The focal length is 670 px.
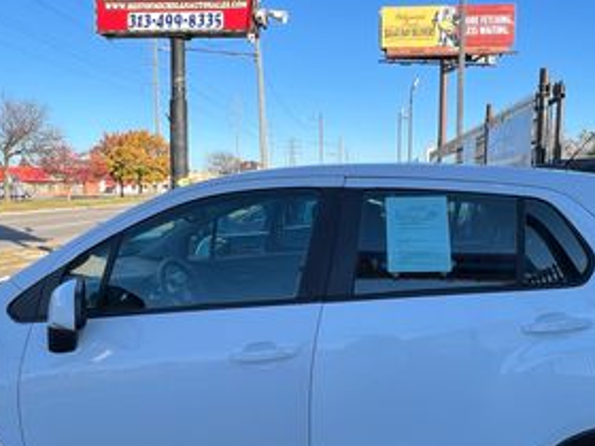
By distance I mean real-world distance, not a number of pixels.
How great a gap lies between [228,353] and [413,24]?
53269mm

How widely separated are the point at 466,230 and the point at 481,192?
6.5 inches

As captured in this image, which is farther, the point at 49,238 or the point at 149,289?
the point at 49,238

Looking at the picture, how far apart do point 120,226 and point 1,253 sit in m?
14.2

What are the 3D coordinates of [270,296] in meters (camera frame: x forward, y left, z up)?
(2.53, 0.10, -0.28)

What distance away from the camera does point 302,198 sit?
267 centimetres

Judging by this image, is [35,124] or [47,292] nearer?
[47,292]

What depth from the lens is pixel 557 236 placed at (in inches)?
97.2

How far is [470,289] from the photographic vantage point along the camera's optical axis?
242cm

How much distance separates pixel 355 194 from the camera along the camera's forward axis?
2602mm

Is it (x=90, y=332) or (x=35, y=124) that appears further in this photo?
(x=35, y=124)

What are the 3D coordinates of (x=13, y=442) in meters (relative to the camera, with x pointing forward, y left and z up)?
(2.54, 1.08, -0.84)

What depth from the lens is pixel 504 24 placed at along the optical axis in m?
51.3

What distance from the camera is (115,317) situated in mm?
2542

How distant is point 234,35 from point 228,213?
9.81 metres

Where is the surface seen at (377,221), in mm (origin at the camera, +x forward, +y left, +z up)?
(2552, -306, 0)

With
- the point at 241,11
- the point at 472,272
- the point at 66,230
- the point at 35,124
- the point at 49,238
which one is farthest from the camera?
the point at 35,124

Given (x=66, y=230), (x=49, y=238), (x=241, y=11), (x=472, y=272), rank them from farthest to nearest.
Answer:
(x=66, y=230) > (x=49, y=238) > (x=241, y=11) > (x=472, y=272)

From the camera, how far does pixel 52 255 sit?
105 inches

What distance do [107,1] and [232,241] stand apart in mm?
9895

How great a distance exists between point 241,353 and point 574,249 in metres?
1.28

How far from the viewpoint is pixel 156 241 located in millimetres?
2767

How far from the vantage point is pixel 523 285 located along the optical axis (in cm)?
241
